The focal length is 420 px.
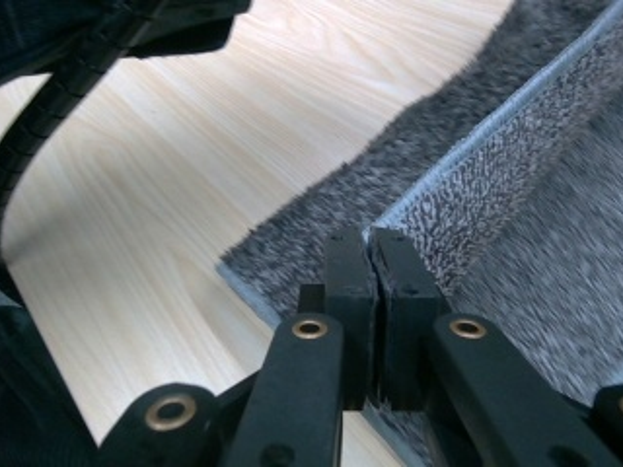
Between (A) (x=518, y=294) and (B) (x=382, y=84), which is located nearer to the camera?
(A) (x=518, y=294)

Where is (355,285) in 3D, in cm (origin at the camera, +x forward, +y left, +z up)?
(8.1, -0.8, -1.0)

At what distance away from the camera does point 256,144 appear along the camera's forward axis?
252 mm

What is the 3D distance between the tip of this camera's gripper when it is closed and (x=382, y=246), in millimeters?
15

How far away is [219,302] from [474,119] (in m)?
0.17

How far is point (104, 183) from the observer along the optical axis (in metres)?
0.25

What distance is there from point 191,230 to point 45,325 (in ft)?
0.26

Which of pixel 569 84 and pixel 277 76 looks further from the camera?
pixel 277 76

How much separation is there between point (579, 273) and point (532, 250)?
0.02m

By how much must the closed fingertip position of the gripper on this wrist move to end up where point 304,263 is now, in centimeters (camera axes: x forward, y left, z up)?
(8.8, 1.6, -0.8)

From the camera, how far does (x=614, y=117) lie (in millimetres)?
229

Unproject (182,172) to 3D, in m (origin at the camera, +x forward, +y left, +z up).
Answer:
(0.247, 0.075, 0.036)

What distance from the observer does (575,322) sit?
6.64 inches

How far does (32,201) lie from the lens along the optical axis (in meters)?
0.25

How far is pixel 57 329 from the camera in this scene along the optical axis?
7.84 inches

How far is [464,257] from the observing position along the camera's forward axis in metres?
0.17

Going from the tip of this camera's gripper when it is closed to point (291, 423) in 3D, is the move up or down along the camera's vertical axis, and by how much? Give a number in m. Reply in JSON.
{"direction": "down", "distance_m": 0.017}

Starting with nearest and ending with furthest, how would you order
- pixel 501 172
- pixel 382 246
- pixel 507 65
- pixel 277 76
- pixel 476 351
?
pixel 476 351
pixel 382 246
pixel 501 172
pixel 507 65
pixel 277 76

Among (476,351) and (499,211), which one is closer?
(476,351)

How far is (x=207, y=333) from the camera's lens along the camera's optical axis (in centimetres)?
18.7

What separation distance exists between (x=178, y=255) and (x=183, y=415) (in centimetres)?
16.4

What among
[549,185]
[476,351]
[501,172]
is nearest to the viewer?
[476,351]

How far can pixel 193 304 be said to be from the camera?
0.645 feet

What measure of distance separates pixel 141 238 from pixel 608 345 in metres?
0.22

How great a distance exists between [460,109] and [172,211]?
17.3 cm

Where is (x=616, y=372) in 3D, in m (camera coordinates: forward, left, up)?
(0.156, -0.116, -0.053)

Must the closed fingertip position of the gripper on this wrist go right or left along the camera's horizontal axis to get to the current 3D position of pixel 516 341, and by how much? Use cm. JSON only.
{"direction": "right", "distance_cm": 7.0}
